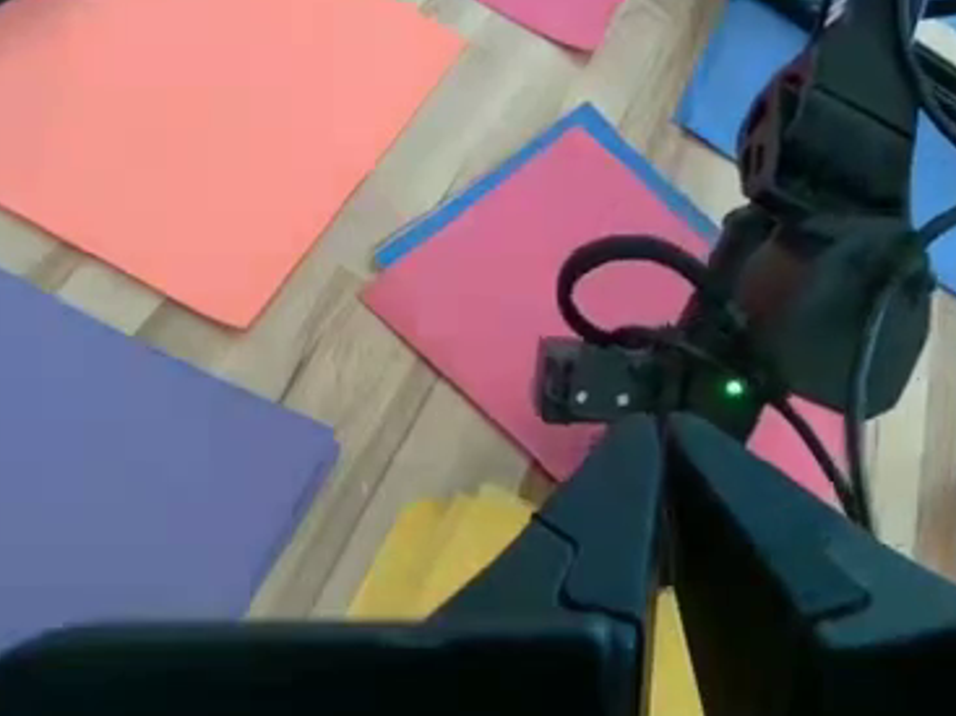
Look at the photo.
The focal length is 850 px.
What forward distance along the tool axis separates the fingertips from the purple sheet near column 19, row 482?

Roughly 23.2 centimeters.

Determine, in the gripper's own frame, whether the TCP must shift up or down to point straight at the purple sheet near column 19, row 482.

It's down.

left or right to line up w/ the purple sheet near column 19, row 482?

That's left.

